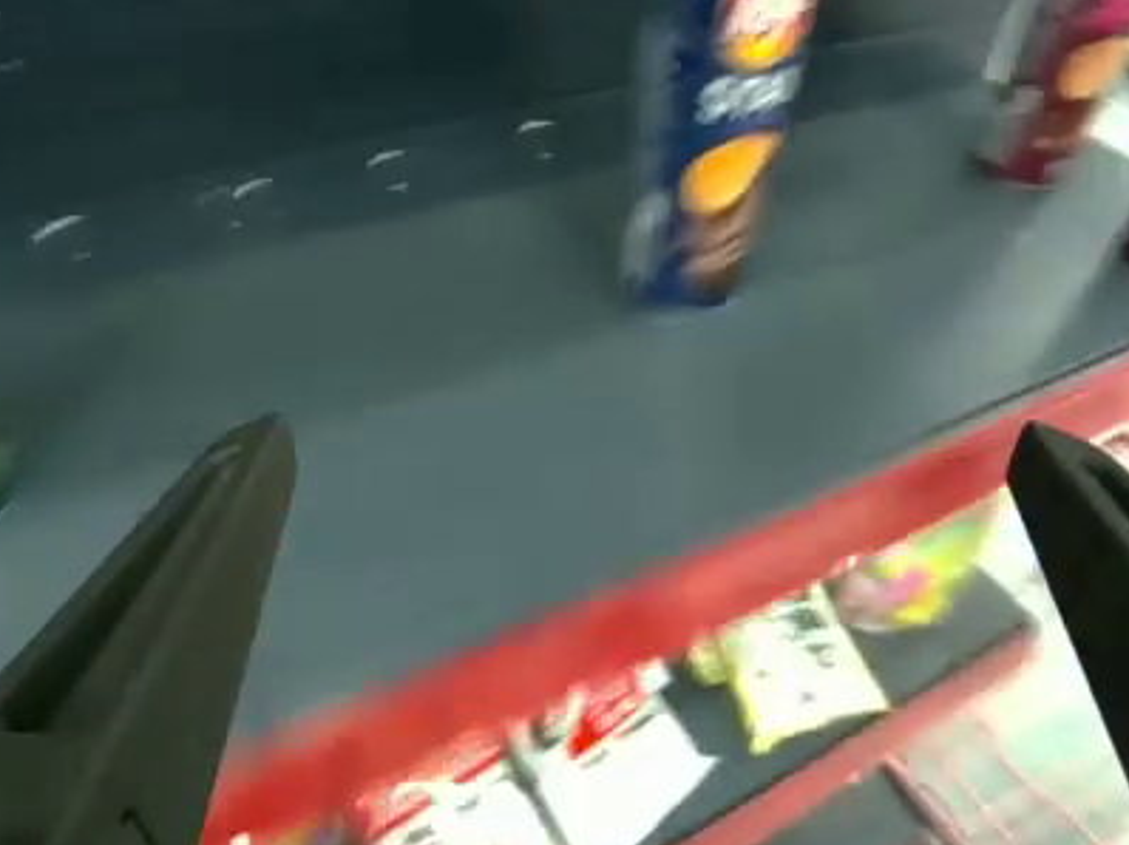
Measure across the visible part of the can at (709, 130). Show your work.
Actual size ≈ 7.0 cm
Edges: (641, 115), (782, 146)
Size in the image = √((782 - 641)² + (146 - 115)²) = 144 px
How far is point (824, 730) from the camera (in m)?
0.791
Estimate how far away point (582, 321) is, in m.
0.480
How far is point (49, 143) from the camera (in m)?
0.426
